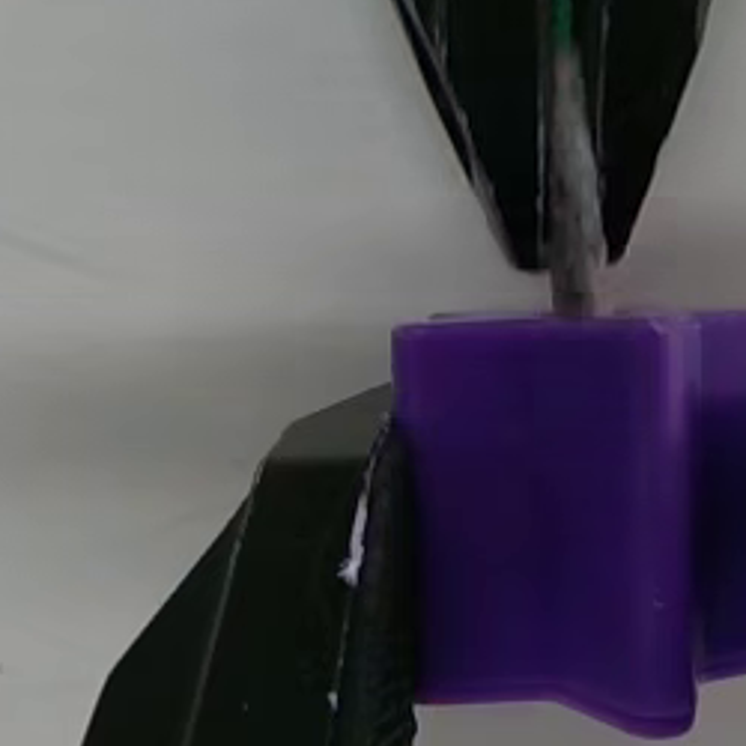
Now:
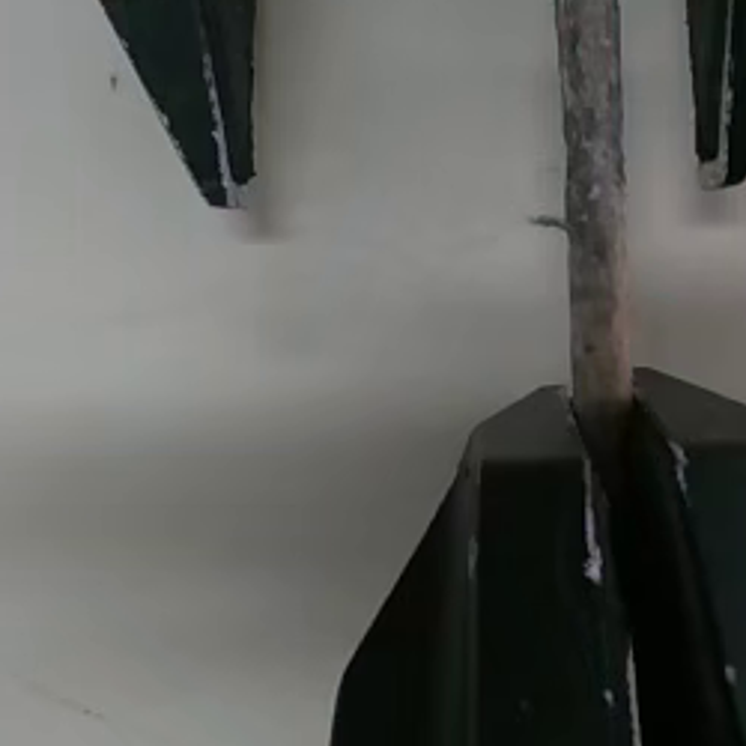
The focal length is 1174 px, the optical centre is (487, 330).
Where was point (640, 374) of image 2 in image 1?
on the gripper
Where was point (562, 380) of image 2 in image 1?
moved
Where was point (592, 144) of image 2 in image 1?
moved
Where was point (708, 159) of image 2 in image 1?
moved
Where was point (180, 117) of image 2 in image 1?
moved
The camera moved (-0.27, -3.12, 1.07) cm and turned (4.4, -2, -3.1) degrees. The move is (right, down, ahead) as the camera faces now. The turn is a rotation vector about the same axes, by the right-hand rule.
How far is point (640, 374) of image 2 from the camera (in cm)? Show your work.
Same point in image 1: it moves with the camera, so can't triangulate
Estimated depth ≈ 9.6 cm
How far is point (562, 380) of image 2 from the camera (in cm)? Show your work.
Same point in image 1: it moved, so can't triangulate
Estimated depth ≈ 9.9 cm
